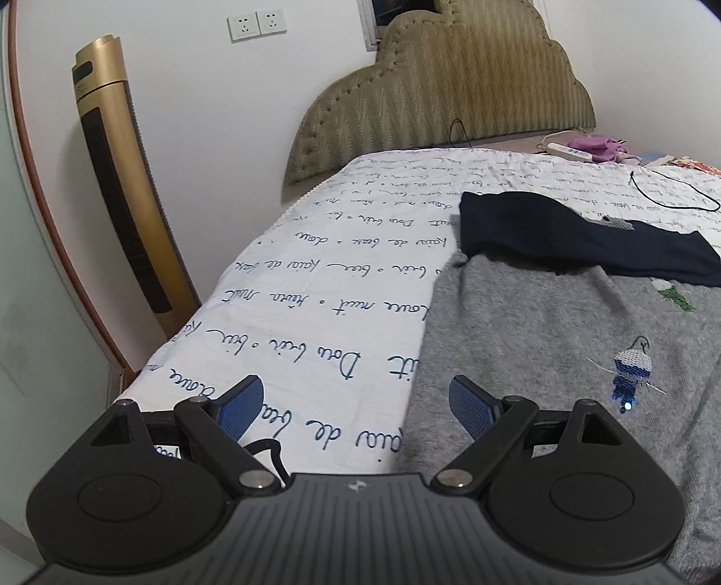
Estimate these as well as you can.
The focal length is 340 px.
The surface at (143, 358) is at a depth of one hundred two centimetres.
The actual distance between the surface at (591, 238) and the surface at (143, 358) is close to one hundred twenty-seven centimetres.
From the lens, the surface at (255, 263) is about forty-two centimetres away.
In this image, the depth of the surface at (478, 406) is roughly ten centimetres.
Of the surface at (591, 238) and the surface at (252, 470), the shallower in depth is the surface at (252, 470).
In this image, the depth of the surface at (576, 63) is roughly one hundred thirty-nine centimetres.
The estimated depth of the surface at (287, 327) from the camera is thirty centimetres.
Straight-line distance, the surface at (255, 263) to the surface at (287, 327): fifteen centimetres.
